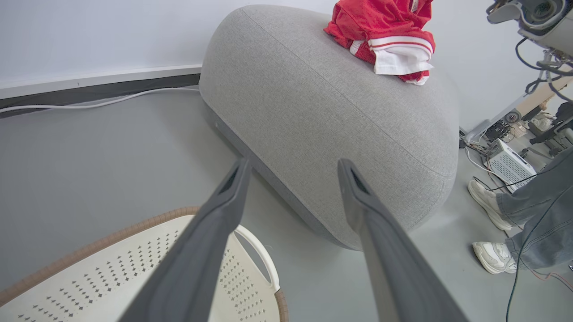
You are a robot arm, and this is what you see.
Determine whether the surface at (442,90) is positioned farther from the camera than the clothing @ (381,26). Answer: yep
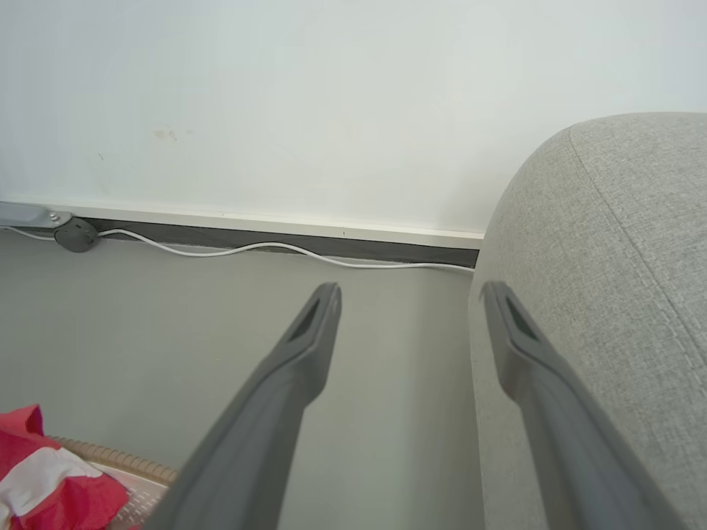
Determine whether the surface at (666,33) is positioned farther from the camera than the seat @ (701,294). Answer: yep
